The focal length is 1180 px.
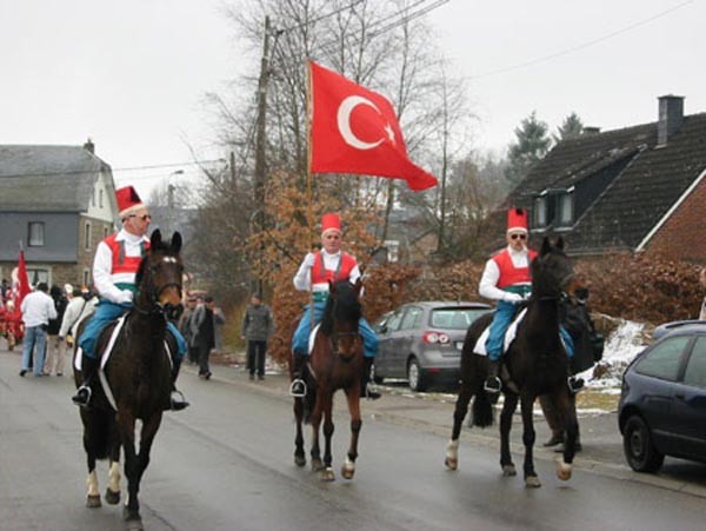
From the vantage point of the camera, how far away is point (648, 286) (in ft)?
77.0

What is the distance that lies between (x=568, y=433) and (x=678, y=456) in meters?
1.38

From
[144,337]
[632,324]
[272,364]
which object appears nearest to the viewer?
[144,337]

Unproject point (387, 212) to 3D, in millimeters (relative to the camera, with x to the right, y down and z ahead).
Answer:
(1146, -1749, 38906)

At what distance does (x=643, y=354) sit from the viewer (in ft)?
41.9

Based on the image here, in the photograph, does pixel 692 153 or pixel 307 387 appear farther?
pixel 692 153

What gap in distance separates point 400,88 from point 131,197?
31.8 metres

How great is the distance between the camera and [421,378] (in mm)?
22016

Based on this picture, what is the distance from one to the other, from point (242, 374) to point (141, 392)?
19802mm

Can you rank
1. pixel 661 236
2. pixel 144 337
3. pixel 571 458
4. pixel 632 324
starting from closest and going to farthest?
pixel 144 337, pixel 571 458, pixel 632 324, pixel 661 236

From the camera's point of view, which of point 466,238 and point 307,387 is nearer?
point 307,387

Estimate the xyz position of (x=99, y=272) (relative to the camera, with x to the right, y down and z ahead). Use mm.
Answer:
(-2166, 60, 10062)

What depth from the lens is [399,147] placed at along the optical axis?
16734 millimetres

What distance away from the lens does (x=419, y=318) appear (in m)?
22.6

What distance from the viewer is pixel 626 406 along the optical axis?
12.6m

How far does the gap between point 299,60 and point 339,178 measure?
4941 millimetres

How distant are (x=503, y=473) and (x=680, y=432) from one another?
1.87 meters

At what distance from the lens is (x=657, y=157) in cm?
4300

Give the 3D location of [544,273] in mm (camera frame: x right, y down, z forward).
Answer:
(1785, 77, 11000)

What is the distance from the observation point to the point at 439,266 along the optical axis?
34125mm

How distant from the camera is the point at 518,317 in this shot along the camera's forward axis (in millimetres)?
11781

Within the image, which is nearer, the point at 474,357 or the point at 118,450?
the point at 118,450

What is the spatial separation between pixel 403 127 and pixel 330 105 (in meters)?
25.3
